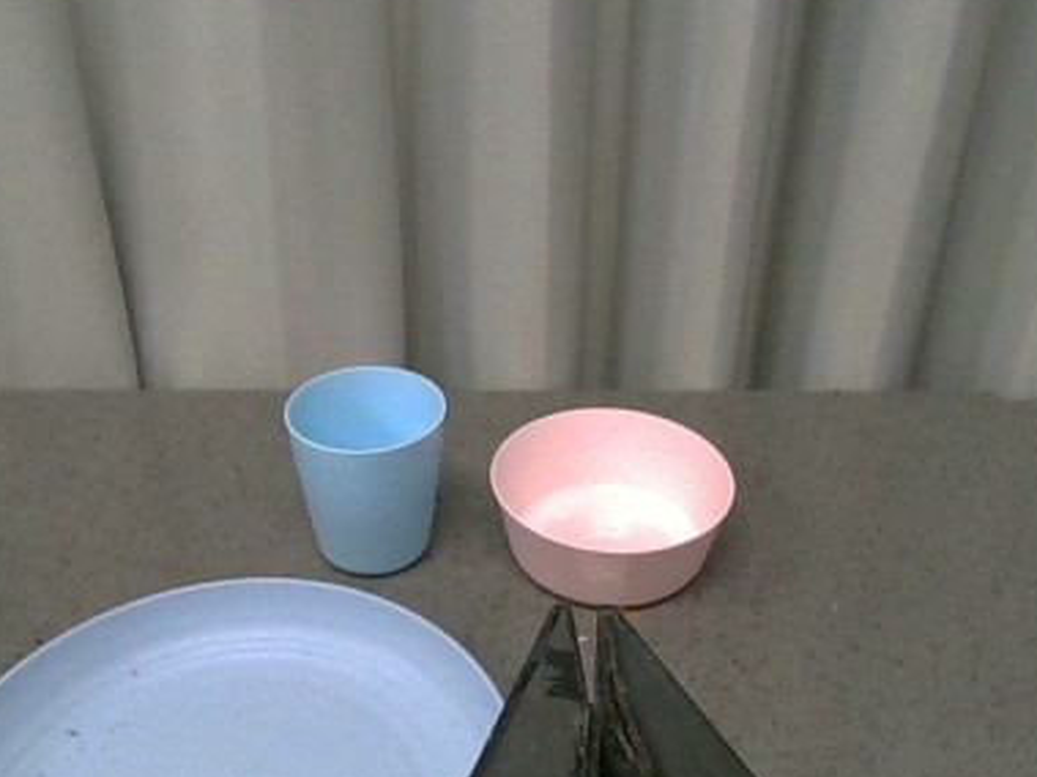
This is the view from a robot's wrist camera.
Give the position of the light blue cup in the camera frame (x right, y up, z forward), in centimeters. -> [-5.2, -1.8, 55.6]
